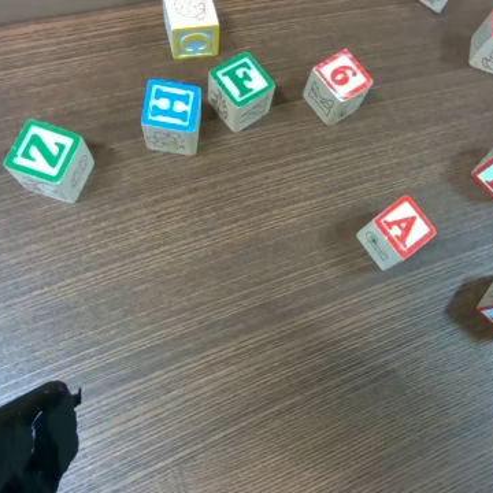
<question>Is the red-faced cube at pixel column 399, row 230 less than 20 inches from where the fingers end? Reply YES or NO.</question>
<answer>YES</answer>
